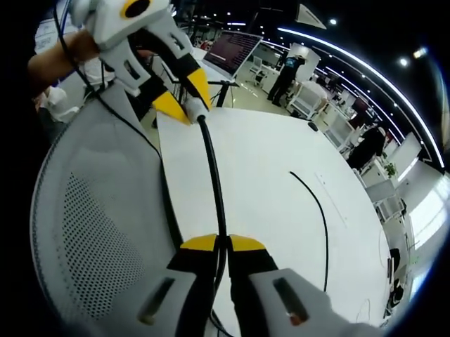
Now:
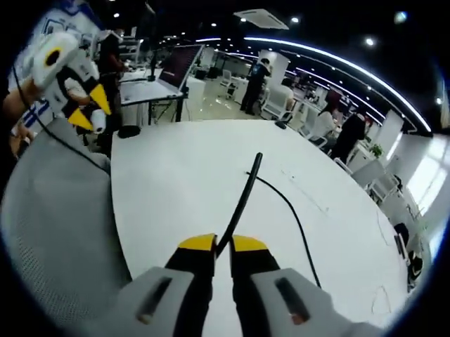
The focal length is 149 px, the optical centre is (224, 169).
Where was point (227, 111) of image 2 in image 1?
[254, 98]
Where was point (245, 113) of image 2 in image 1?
[272, 103]
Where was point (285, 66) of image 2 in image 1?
[316, 63]
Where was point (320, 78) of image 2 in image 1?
[349, 83]
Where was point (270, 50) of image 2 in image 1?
[302, 44]
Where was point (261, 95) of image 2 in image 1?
[290, 88]
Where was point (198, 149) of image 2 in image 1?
[247, 141]
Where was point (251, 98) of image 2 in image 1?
[280, 90]
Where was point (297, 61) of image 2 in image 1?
[327, 60]
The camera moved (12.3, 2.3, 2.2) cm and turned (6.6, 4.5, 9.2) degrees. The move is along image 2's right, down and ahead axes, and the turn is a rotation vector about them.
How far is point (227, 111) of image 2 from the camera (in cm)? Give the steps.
Match in image 1: (254, 98)
Lens distortion: too large to triangulate
Estimated depth: about 336.6 cm
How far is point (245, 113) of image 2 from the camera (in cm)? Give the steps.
Match in image 1: (272, 103)
Lens distortion: too large to triangulate
Estimated depth: about 357.5 cm
